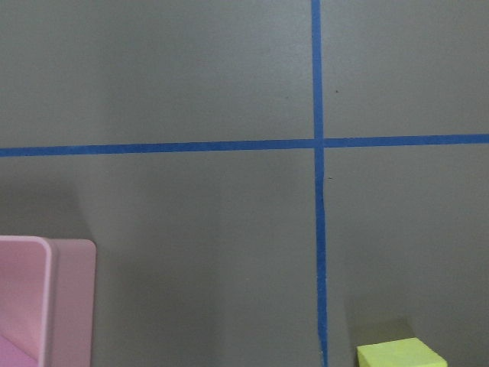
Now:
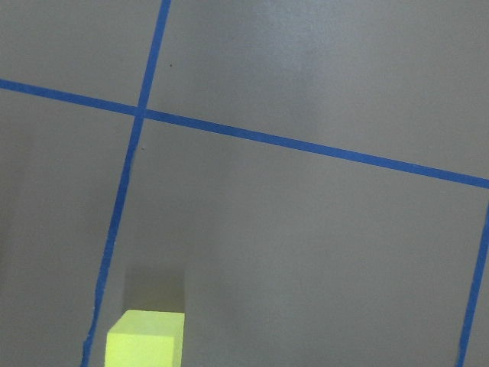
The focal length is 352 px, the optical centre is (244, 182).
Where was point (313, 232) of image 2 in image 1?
out of view
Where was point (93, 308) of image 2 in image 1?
[321, 353]
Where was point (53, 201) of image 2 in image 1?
[254, 251]
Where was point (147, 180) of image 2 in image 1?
[342, 209]
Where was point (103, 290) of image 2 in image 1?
[326, 331]
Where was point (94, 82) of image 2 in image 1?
[266, 125]
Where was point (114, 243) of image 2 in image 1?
[326, 280]
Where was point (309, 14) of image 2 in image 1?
[457, 11]
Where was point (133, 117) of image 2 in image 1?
[313, 149]
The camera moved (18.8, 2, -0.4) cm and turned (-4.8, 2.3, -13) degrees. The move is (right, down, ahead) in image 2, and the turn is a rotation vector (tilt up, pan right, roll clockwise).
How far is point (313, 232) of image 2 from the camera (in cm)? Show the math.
Same point in image 1: out of view, so can't triangulate
Estimated depth ≈ 38.2 cm
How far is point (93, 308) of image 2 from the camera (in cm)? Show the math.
Same point in image 1: (321, 353)
Lens distortion: small
Without the rotation = (321, 353) rotated by (4.8, -2.3, 13) degrees = (269, 328)
Shift in x = 269 - 93 = 176 px
Pixels from centre = 269 - 244 = 25 px
Depth = (focal length × move right - pixels from centre × move ahead) / shift = (352 × 18.8 - 25 × (-0.4)) / 176 = (6617.6 - (-10)) / 176 = 6627.6 / 176 = 37.7 cm
